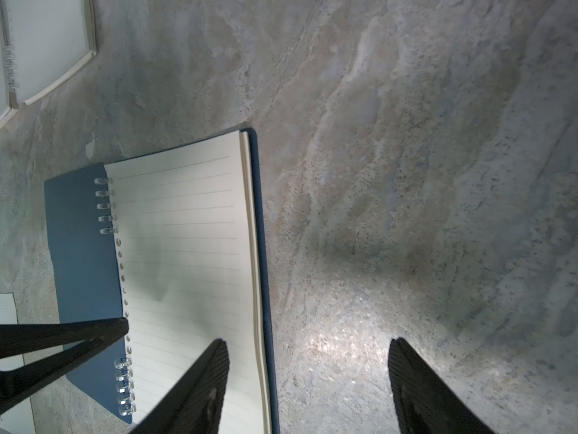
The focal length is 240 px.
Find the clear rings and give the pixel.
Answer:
(105, 204)

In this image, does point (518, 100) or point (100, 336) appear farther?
point (100, 336)

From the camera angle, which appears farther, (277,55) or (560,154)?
(277,55)

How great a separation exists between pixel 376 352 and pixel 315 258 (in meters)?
0.054

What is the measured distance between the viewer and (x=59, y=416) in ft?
1.027

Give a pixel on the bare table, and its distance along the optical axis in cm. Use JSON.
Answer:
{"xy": [439, 188], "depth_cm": 10.5}

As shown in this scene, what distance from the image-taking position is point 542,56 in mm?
86

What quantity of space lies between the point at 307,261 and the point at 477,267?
0.262 feet

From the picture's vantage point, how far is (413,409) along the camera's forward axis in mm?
77

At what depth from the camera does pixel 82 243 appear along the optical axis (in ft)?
0.817

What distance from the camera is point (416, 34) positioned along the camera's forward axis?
0.105m

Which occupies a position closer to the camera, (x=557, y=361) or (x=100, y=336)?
(x=557, y=361)

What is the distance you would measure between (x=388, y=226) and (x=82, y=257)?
285 millimetres

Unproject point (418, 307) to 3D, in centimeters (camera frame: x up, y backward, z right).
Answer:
(-4.0, -11.3, 6.2)

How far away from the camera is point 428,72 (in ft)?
0.342

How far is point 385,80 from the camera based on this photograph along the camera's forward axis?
113 millimetres

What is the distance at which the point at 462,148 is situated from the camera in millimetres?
100

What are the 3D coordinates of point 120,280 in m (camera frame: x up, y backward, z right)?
(-0.052, -0.224, -0.148)

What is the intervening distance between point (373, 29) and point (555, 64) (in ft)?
0.238
